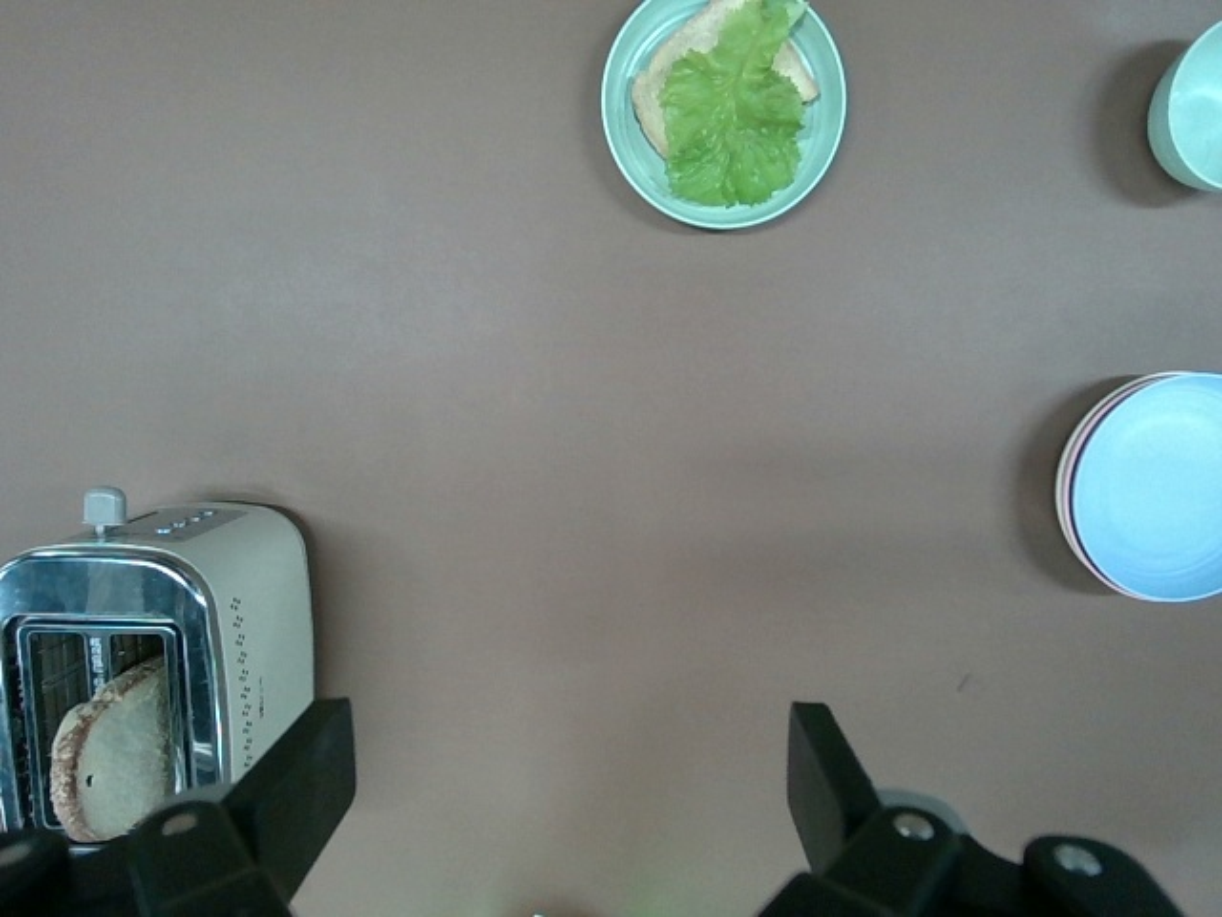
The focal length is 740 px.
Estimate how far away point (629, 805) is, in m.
0.700
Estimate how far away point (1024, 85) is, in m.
0.624
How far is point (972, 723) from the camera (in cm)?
69.9
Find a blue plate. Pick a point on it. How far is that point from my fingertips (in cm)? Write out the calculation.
Where the fingertips would meet: pixel (570, 746), depth ≈ 16.4 cm
Blue plate: pixel (1156, 488), depth ≈ 65.7 cm
Forward = object depth - fingertip depth = 65.7 - 16.4 = 49.3 cm
Right of the fingertips ≈ 49.4 cm
Down from the fingertips ≈ -4.3 cm
Straight-line distance = √(forward² + right² + down²) = √(49.3² + 49.4² + (-4.3)²) = 69.9 cm
